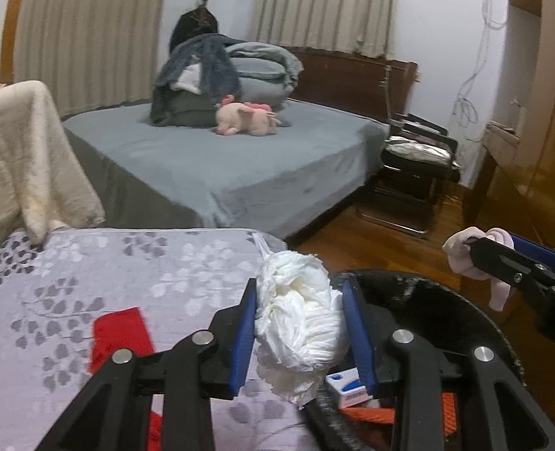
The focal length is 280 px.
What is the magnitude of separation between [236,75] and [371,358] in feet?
4.981

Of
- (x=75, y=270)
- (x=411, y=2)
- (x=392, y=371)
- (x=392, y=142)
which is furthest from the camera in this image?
(x=411, y=2)

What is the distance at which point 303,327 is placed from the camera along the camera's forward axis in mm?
104

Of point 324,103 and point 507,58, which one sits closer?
point 507,58

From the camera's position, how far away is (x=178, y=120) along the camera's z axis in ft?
4.673

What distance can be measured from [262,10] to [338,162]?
227.2cm

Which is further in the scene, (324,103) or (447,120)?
(324,103)

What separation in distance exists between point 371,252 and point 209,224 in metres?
0.938

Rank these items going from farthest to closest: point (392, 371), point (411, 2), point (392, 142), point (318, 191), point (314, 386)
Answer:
point (411, 2) > point (392, 142) > point (318, 191) > point (314, 386) > point (392, 371)

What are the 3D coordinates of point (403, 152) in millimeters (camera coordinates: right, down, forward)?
(685, -398, 1362)

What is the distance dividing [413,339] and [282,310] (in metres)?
0.052

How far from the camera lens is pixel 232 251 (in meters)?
0.458

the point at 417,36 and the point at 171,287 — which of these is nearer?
the point at 171,287

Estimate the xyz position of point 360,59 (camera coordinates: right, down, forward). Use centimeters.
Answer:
(70.6, -146.5, 204.2)

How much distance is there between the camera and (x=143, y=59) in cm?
208.8

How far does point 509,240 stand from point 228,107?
1.289 meters

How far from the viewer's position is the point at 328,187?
130.8cm

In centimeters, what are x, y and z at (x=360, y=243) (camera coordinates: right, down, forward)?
(43.4, 9.5, 140.9)

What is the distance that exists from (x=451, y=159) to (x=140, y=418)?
156.2 centimetres

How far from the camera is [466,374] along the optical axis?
0.187 ft

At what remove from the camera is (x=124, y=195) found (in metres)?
0.955

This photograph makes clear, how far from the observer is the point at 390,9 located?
1.674m

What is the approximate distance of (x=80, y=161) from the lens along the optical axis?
1228 mm
